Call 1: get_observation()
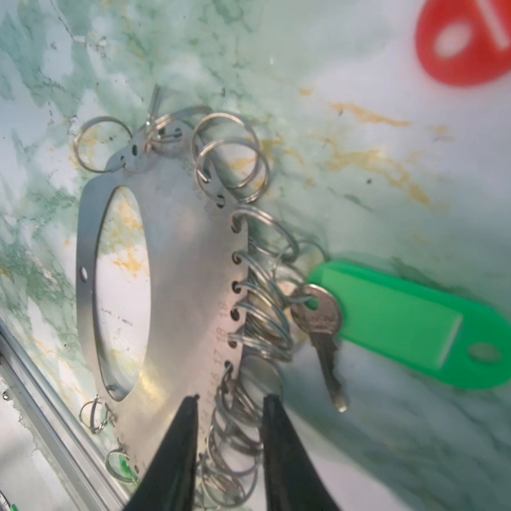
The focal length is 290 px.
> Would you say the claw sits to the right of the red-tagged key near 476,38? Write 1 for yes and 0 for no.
0
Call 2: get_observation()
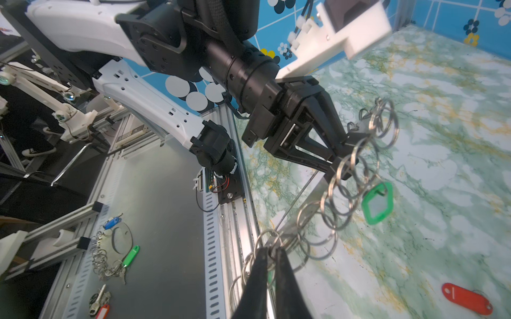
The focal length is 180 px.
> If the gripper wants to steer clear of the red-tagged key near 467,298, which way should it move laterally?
Left
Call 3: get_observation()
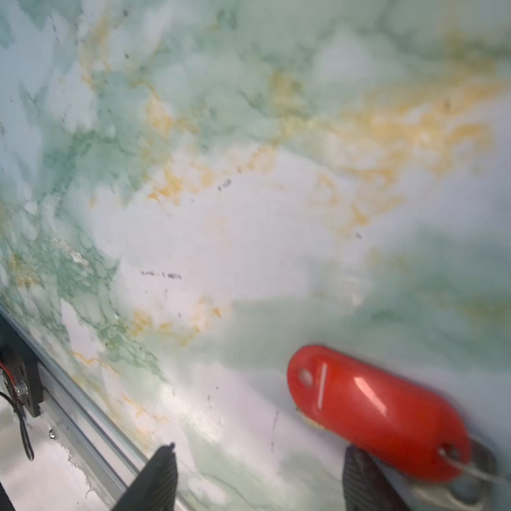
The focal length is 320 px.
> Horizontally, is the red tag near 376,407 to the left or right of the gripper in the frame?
Right
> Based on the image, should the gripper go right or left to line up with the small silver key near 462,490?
Right
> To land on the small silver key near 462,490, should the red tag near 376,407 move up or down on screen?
Down
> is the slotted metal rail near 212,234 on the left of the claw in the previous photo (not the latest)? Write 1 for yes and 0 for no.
1
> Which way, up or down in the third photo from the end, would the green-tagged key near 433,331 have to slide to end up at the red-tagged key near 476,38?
Up
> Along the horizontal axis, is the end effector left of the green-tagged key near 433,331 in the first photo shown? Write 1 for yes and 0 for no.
1
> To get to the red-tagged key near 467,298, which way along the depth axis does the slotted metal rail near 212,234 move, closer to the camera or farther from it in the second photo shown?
Closer
